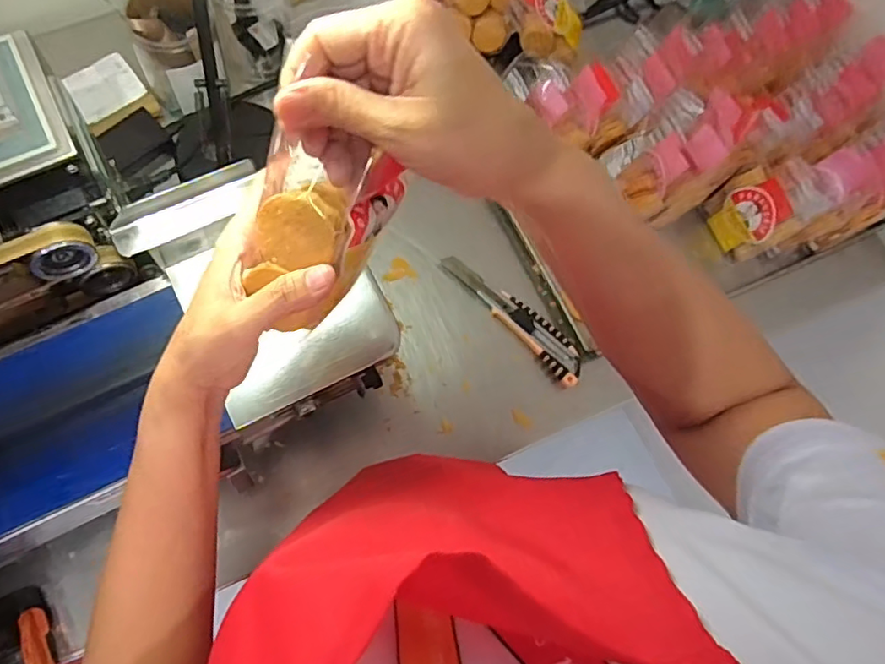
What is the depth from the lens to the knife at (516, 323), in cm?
64.6
